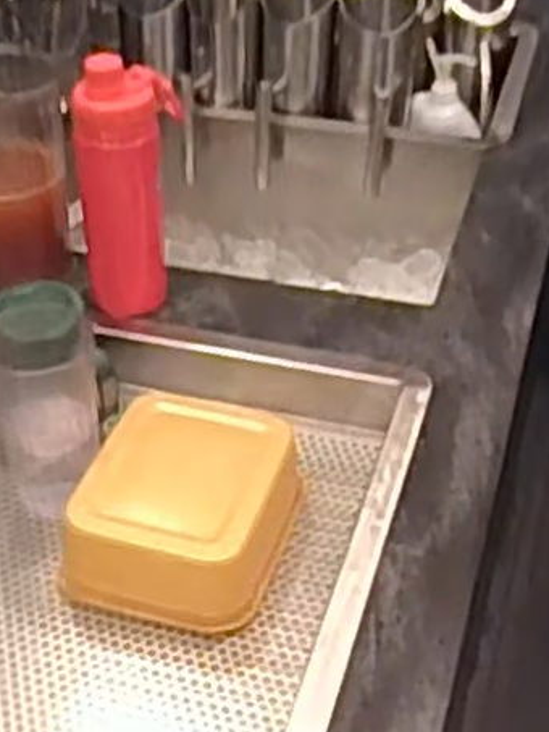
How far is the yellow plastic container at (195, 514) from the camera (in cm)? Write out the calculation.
Edge pixels: (206, 400), (155, 625)
True size ≈ 18.4 cm
Apparent size = √((206 − 155)² + (625 − 400)²) = 231 px
Focal length ≈ 1160 px
Distance = focal length × true size / apparent size = 1160 × 18.4 / 231 = 92.4 cm
